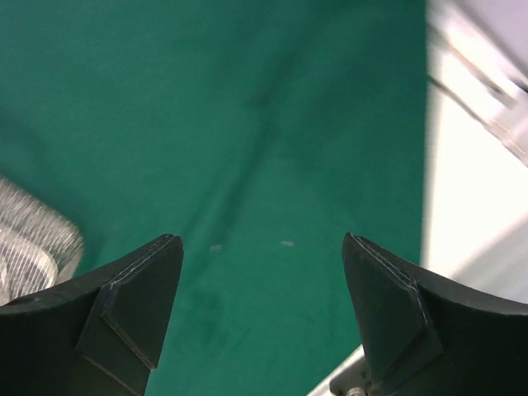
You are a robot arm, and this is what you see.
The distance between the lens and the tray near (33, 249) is 302 mm.
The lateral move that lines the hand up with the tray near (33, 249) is 213 mm left.
